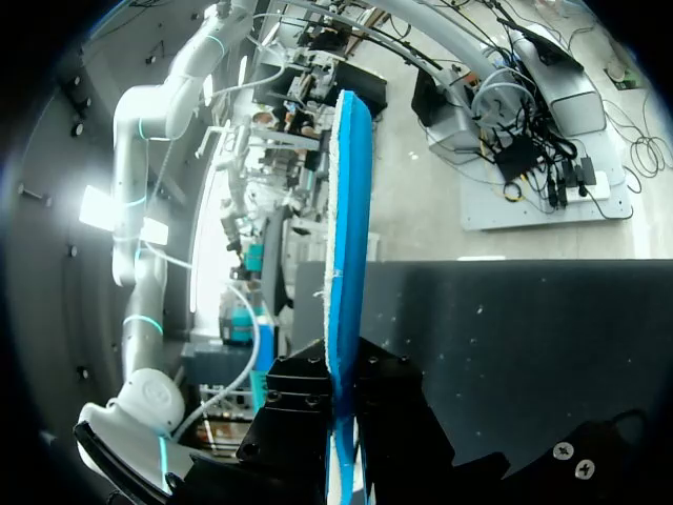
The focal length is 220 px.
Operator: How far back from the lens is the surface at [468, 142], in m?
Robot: 0.693 m
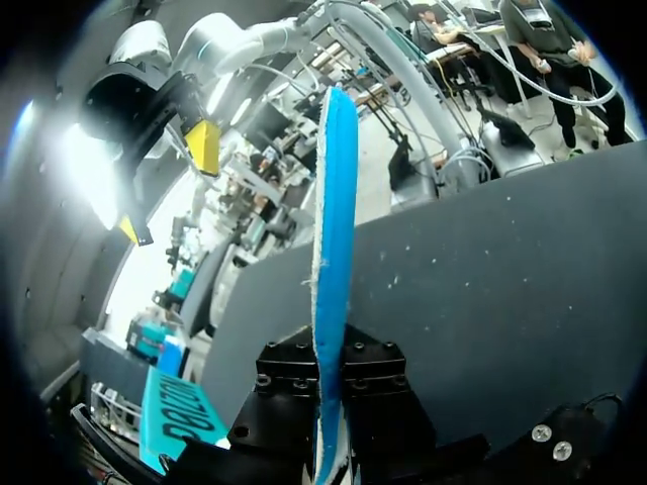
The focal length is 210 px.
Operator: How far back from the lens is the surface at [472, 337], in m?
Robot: 0.124 m
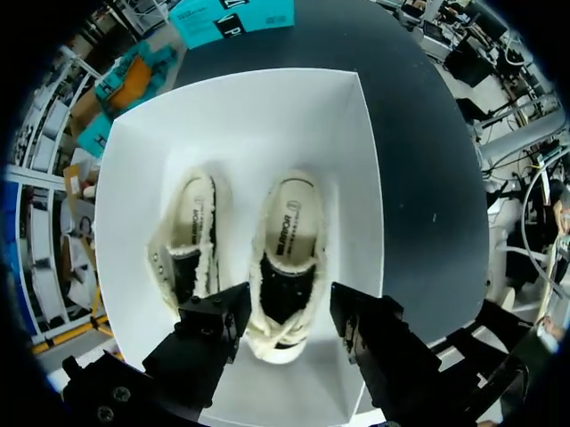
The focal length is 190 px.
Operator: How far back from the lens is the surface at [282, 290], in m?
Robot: 0.182 m
